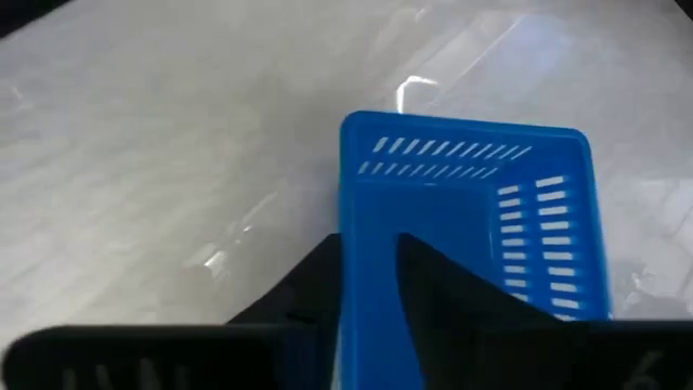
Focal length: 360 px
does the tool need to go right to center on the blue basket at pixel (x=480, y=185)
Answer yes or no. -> Yes.
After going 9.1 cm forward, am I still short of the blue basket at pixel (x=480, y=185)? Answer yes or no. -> No.
